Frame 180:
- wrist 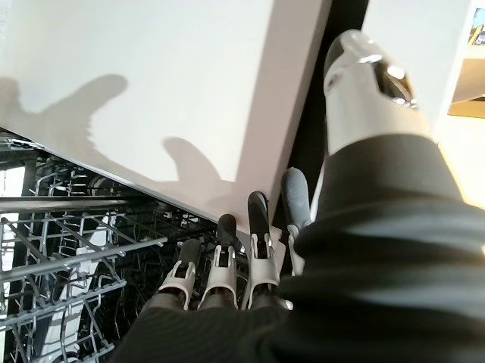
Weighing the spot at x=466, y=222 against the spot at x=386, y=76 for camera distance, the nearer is the spot at x=466, y=222.
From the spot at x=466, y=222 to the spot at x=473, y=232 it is 0.002 meters.
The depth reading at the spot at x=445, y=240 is 0.046 meters.
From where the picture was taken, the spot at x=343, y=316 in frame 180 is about 0.050 meters away.
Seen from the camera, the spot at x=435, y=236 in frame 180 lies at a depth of 0.046 meters.
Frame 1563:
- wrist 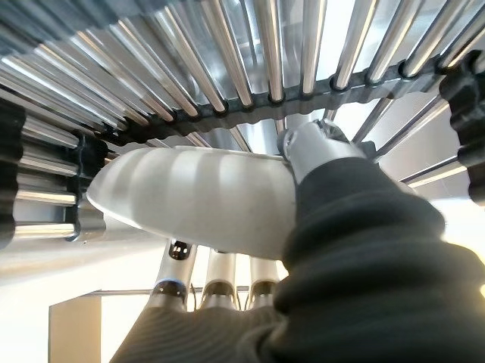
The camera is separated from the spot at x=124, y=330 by 0.439 meters.
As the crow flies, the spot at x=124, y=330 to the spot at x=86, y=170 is 0.446 meters.
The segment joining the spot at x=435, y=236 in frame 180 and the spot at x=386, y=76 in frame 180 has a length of 0.053 meters.
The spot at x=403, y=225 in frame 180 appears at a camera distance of 0.047 meters.
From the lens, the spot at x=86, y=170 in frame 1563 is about 0.121 meters away.
